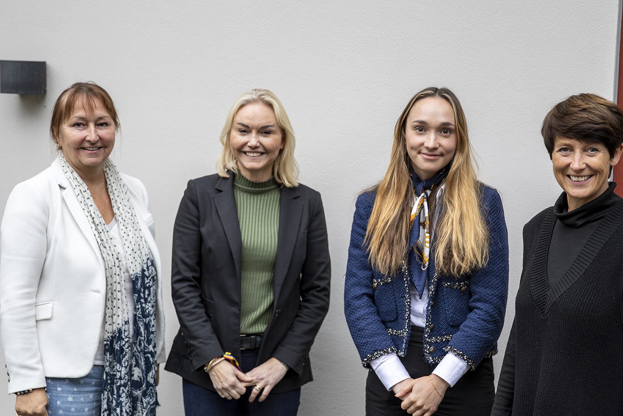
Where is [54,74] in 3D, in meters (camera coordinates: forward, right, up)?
(3.11, -1.09, 0.56)

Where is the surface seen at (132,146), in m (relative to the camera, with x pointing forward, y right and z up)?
(3.04, -0.75, 0.26)

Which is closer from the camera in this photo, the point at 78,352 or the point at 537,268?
the point at 537,268

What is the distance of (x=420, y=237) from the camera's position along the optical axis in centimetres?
221

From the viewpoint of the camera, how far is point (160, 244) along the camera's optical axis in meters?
3.07

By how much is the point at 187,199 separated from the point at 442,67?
3.52ft

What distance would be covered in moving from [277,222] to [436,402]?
0.80 meters

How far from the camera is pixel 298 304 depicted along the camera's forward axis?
2481mm

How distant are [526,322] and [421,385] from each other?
16.9 inches

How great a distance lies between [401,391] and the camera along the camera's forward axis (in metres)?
2.10

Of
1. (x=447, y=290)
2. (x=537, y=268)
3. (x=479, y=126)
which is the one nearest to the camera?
(x=537, y=268)

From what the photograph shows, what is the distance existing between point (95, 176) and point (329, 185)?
930mm

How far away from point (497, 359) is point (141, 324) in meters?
1.35

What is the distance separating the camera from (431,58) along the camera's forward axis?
8.96 ft

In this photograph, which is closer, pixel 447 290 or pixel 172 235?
pixel 447 290

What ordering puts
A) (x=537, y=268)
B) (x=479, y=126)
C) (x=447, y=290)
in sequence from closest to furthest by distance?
(x=537, y=268), (x=447, y=290), (x=479, y=126)

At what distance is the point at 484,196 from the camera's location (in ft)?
7.29

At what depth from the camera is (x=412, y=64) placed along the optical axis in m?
2.75

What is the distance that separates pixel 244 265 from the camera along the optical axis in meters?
2.40

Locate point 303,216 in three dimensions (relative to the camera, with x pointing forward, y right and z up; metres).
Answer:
(2.47, -0.03, -0.03)

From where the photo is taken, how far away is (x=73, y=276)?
219cm

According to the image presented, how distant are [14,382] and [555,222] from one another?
1597mm

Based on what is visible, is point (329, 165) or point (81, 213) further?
point (329, 165)
